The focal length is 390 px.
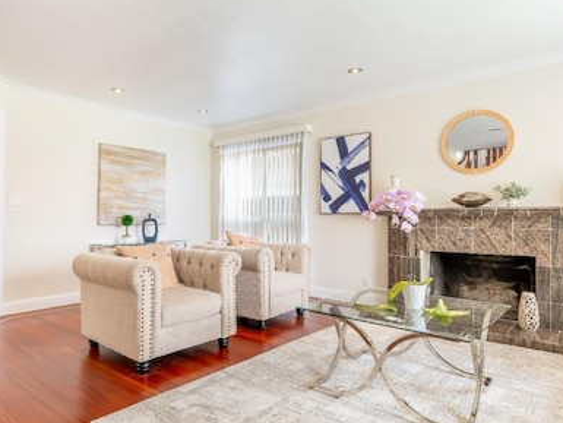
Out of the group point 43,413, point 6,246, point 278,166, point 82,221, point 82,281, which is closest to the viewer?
point 43,413

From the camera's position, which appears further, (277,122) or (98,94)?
(277,122)

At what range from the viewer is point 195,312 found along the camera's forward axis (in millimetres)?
2897

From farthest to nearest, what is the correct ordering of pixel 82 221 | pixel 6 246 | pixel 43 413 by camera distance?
pixel 82 221
pixel 6 246
pixel 43 413

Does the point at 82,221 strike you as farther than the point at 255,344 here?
Yes

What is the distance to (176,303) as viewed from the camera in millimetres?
2794

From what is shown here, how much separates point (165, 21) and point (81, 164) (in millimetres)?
2590

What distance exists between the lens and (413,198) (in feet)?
9.63

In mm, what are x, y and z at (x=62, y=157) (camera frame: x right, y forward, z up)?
(-2627, 4357, 645)

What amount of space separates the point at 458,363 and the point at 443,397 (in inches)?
24.7

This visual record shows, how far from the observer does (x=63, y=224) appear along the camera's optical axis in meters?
4.39

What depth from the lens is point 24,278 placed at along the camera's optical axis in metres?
4.00

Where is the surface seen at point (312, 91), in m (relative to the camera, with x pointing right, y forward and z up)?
(0.32, 4.57, 1.37)

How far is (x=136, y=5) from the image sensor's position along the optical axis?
2490mm

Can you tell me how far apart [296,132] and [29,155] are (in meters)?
3.28

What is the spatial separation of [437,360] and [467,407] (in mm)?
709

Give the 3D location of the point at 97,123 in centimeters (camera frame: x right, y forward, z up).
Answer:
(-237, 473, 112)

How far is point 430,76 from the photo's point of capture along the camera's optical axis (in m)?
4.26

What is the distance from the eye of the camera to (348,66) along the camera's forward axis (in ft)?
12.7

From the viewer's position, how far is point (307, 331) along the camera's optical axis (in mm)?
3751

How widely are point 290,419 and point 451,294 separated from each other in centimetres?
294

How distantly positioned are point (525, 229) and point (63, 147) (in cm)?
486

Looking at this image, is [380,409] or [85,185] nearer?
[380,409]
